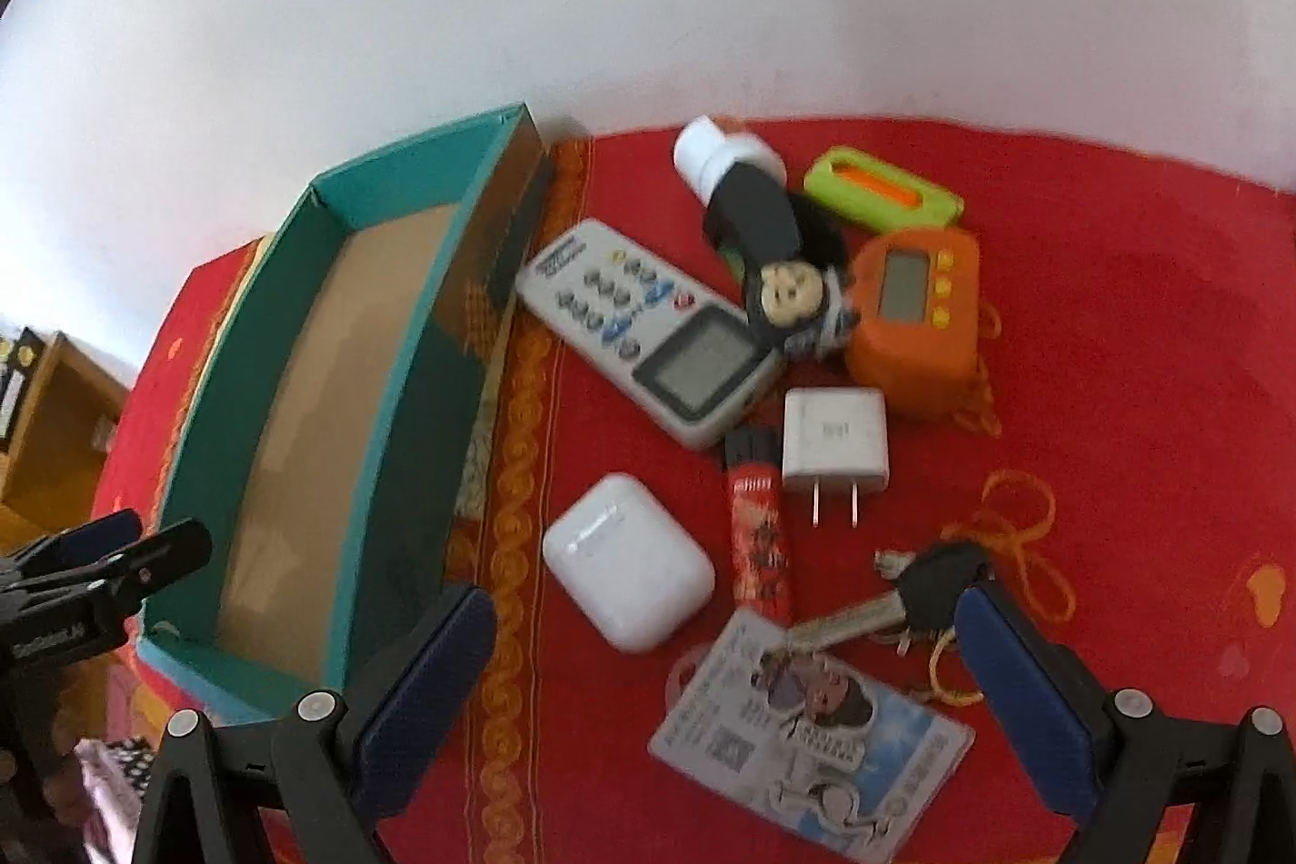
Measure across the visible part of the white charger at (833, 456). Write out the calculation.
Physical size ≈ 3.5 cm
Edges: (782, 456), (888, 456)
Size in the image = 888 - 782 = 106 px
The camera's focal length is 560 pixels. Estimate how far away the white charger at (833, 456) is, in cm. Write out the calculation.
Distance from the camera = focal length * physical size / size in the image = 560 * 3.5 / 106 = 18.5 cm
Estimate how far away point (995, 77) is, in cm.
25.2
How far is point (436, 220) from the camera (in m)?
0.31
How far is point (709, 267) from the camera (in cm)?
25.2
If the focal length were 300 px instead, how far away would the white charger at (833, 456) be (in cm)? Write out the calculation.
Distance from the camera = focal length * physical size / size in the image = 300 * 3.5 / 106 = 9.9 cm
